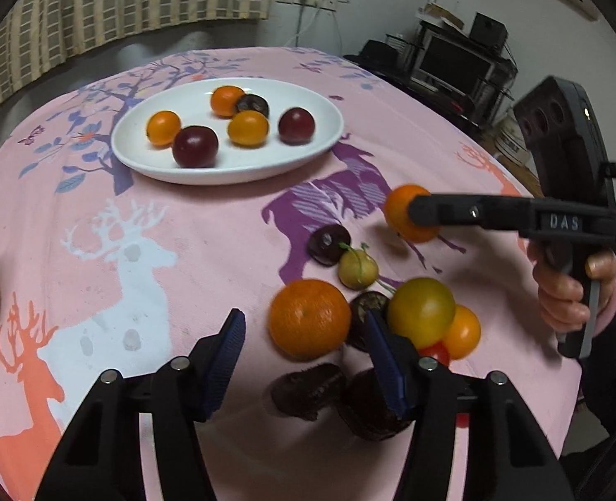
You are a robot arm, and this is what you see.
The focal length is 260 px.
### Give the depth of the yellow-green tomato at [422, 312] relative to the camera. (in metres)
~0.111 m

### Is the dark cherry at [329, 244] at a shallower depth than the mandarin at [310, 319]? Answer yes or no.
no

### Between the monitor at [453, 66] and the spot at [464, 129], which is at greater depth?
the monitor at [453, 66]

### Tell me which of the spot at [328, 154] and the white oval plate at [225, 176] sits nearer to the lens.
the white oval plate at [225, 176]

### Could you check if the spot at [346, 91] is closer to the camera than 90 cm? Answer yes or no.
yes

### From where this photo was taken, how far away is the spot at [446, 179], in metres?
~0.282 m

